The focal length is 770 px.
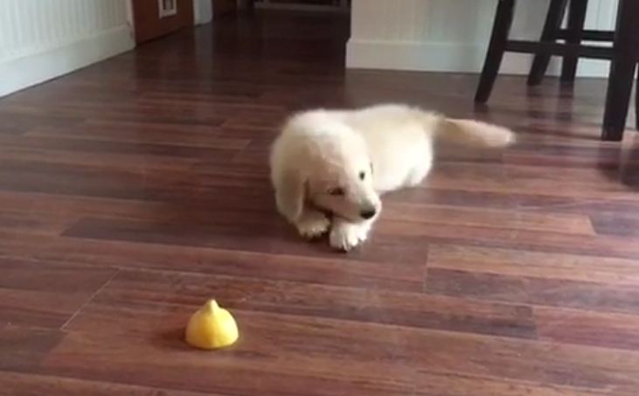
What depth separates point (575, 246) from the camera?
4.70ft

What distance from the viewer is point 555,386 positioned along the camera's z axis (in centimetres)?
99

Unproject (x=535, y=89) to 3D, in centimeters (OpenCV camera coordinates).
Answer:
(80, -40, 287)

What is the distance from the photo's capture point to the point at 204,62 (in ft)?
10.9

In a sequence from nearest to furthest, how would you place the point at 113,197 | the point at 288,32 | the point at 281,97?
the point at 113,197
the point at 281,97
the point at 288,32

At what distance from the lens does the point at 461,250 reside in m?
1.41

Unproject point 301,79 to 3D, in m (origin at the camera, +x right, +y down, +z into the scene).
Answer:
(-0.07, -0.46, 3.00)

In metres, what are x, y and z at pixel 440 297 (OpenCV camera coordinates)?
(0.19, 0.16, 1.22)

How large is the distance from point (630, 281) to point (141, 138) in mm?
1343

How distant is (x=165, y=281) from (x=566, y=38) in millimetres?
2094

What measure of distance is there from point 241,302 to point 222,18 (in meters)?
3.98

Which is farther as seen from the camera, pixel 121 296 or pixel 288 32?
pixel 288 32

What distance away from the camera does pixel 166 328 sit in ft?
3.68

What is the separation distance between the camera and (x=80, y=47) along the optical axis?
3.16 m

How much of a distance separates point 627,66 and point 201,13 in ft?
9.87

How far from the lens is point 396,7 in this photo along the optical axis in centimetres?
324

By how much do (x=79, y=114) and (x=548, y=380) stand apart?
5.86 ft

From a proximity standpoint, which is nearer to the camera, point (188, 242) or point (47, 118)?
point (188, 242)

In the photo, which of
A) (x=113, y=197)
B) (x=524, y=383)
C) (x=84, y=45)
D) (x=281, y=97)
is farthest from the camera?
(x=84, y=45)

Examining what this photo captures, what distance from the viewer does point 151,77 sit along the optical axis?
9.77 feet

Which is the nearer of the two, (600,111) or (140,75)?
(600,111)

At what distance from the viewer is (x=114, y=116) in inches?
92.7

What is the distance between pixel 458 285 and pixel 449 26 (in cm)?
216
